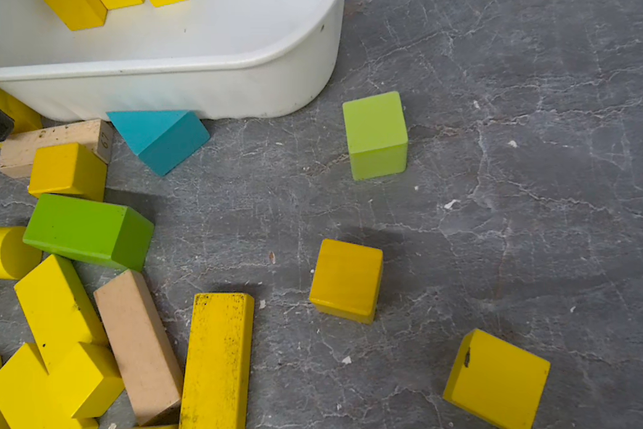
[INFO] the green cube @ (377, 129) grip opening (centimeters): 3
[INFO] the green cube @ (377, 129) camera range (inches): 8
